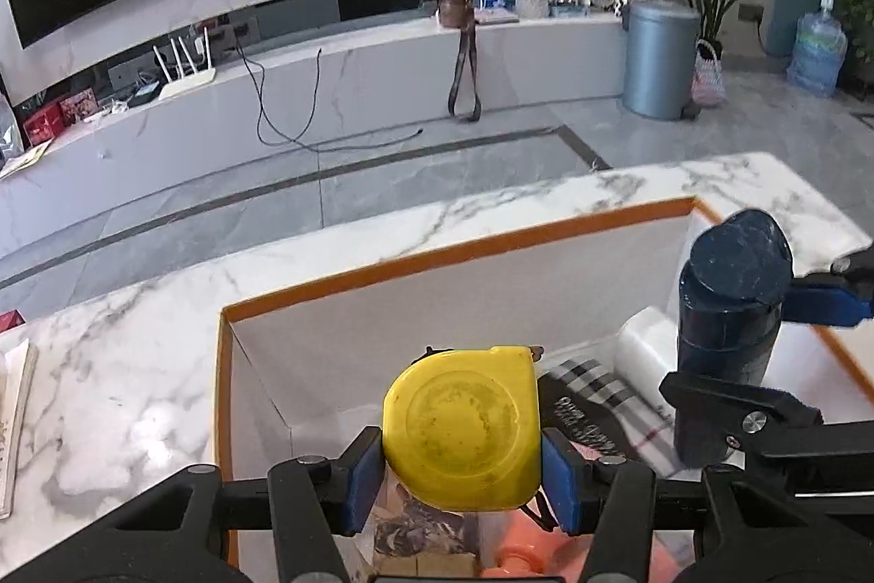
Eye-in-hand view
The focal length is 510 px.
Question: what is distance between the open box near (451, 264) and the marble worktop near (128, 375)
A) 30.9 centimetres
B) 12.2 centimetres
C) 19.4 centimetres
D) 7.7 centimetres
Answer: A) 30.9 centimetres

Question: teleop here, will the tape measure fit between the pads at 2 centimetres open?
A) No
B) Yes
Answer: A) No

Question: Say the depth of the white roll.
A) 28.3 centimetres
B) 46.6 centimetres
C) 17.2 centimetres
Answer: A) 28.3 centimetres

Question: How far away from the viewer does the checked packet sit?
A) 12.7 centimetres
B) 19.3 centimetres
C) 29.4 centimetres
Answer: C) 29.4 centimetres

Question: How far back from the lens is the open box?
A) 15.6 centimetres
B) 9.1 centimetres
C) 26.7 centimetres
Answer: C) 26.7 centimetres

Question: Which is the more faraway one, the dark blue bottle or the marble worktop?
A) the dark blue bottle
B) the marble worktop
Answer: B) the marble worktop

